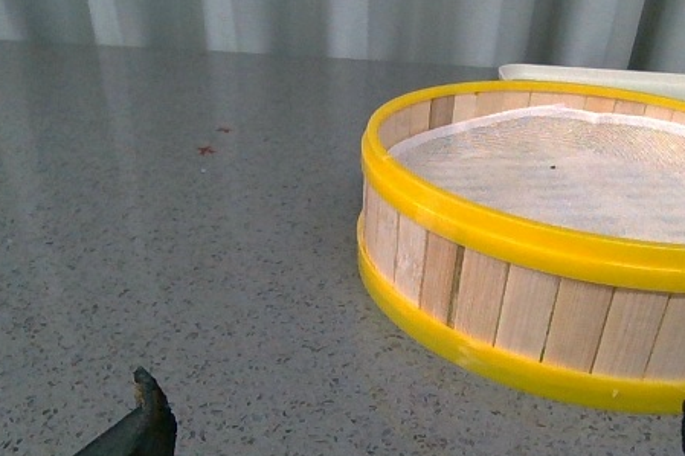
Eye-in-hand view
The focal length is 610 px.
The left/right gap between the gripper fingers and the basket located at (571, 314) measures 6.0 cm to the right.
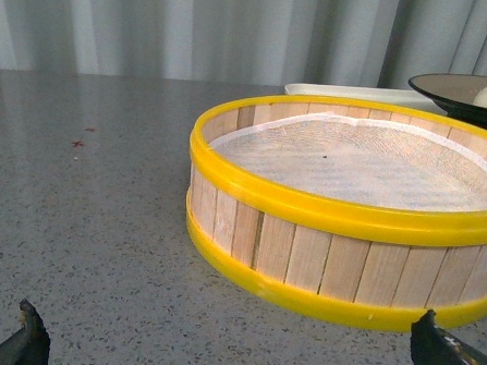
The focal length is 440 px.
The left/right gap between the gripper fingers and the basket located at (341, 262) measures 6.5 cm to the right.
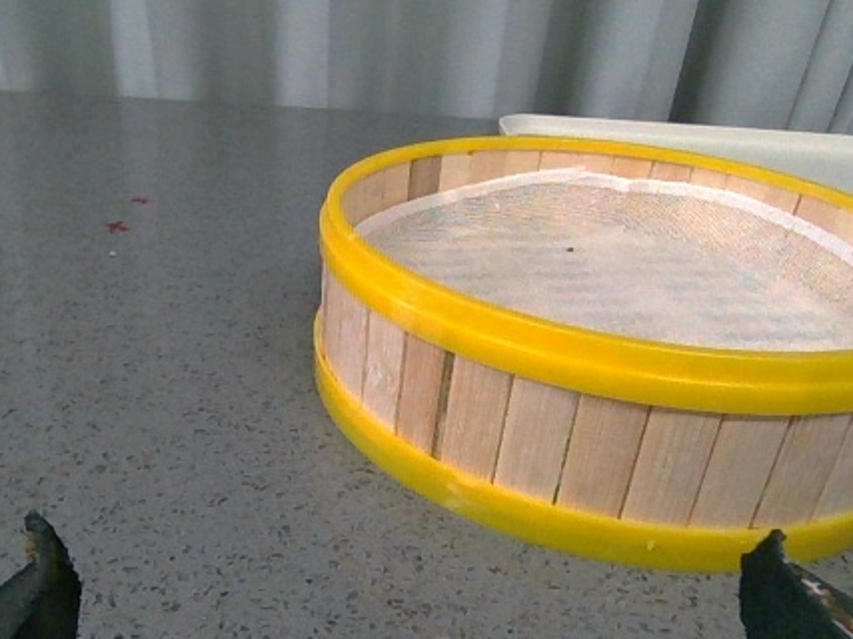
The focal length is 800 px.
The left/right gap between the gripper fingers and the basket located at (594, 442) measures 6.0 cm to the right.
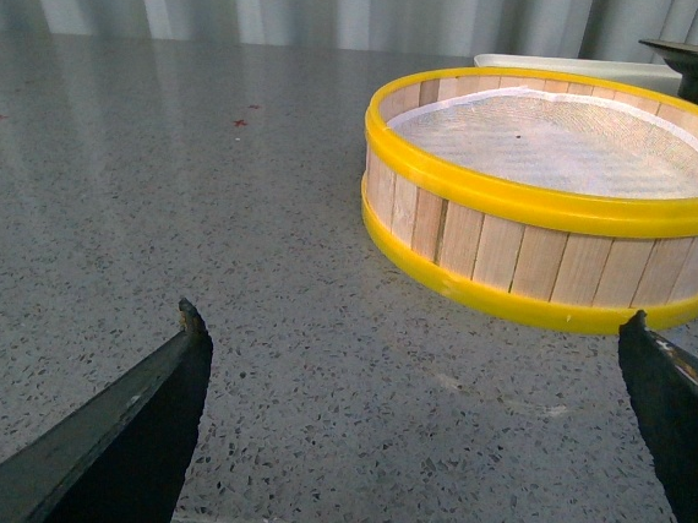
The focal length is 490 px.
The left/right gap between the gripper fingers and the basket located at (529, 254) measures 6.0 cm to the right.
